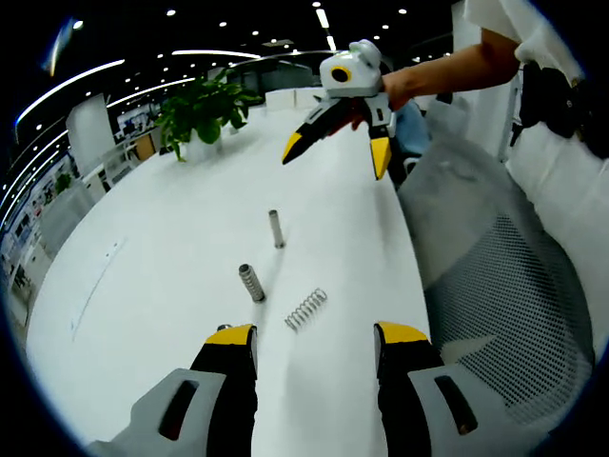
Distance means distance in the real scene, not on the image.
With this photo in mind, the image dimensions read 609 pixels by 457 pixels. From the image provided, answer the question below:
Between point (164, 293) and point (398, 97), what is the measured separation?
0.46 meters

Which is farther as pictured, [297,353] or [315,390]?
[297,353]

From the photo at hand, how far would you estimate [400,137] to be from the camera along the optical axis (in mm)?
885

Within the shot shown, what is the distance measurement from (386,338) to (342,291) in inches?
5.63

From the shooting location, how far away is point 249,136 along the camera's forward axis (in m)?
0.75

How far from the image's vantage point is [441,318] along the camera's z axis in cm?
20.6

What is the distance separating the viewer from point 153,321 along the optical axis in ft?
0.62

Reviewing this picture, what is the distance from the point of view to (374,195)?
371mm

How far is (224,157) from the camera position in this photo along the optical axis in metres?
0.59

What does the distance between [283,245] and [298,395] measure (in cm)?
19.9

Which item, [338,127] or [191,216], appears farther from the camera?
[191,216]

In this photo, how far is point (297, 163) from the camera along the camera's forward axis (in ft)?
1.63

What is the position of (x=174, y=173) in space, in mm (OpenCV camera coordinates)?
(-466, -198, 549)

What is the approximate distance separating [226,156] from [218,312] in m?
0.54

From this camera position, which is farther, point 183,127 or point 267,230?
point 183,127

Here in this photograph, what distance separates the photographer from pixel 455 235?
23.7cm

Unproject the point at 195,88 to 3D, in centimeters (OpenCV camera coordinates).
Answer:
(-36.1, -44.8, 42.8)

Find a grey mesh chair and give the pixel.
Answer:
(494, 285)
